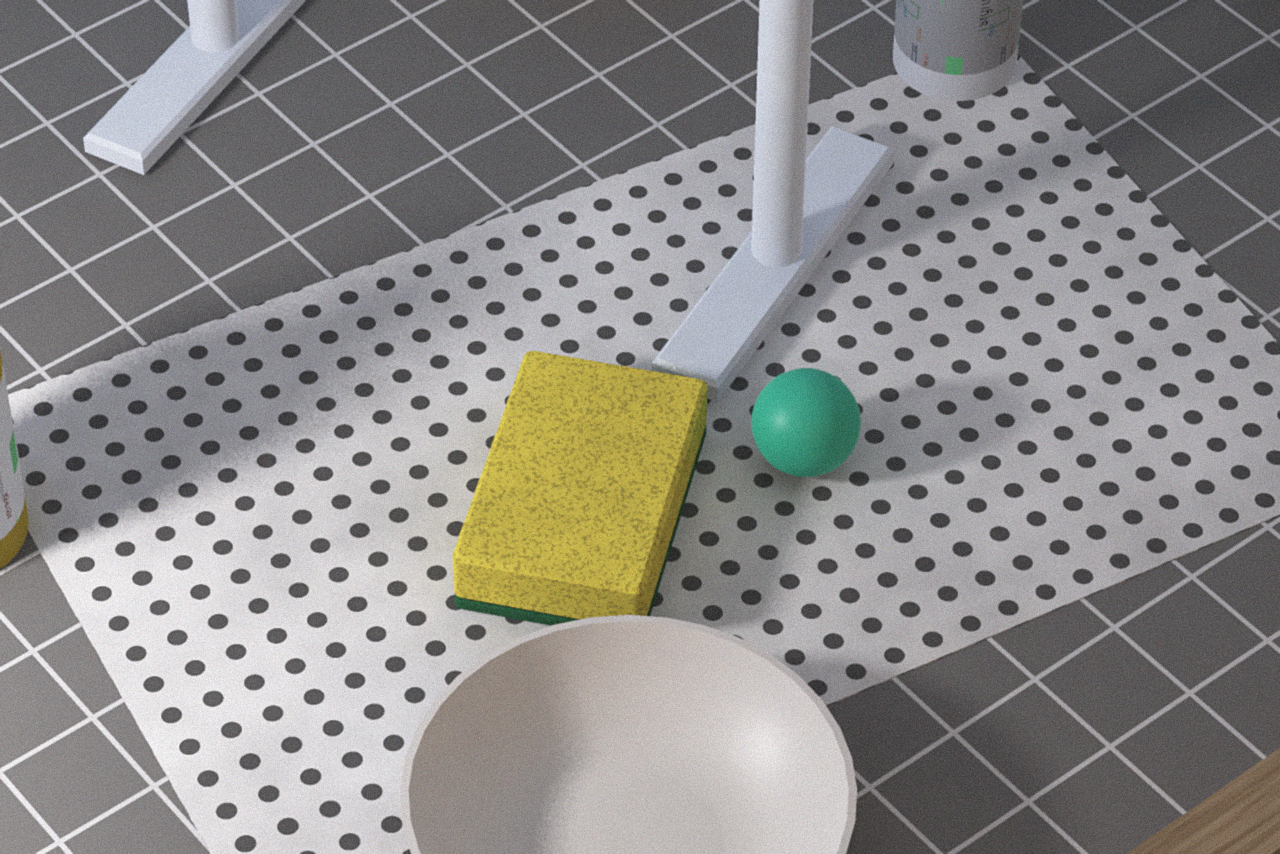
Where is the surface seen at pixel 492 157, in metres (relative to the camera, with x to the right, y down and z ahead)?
(-0.063, -0.115, 1.651)

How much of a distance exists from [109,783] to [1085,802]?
35.8cm

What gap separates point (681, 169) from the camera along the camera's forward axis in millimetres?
1645

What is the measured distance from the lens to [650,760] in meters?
1.42

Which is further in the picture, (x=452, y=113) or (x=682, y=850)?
(x=452, y=113)

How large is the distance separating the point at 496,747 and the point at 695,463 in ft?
0.55

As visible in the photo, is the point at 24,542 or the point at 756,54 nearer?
the point at 24,542

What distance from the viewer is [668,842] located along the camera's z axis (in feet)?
4.58

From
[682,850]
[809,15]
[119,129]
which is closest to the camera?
[682,850]

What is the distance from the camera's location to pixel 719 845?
4.580ft

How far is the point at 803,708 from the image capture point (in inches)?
55.18

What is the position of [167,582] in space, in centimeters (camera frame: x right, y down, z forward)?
(-18.2, 6.0, 148.6)

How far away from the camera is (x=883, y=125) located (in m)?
1.66

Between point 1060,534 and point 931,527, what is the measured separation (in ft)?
0.16

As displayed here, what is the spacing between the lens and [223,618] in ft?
4.83

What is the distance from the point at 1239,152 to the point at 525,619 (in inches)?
15.74

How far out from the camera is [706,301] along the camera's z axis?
1.57 meters

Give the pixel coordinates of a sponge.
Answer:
(580, 492)
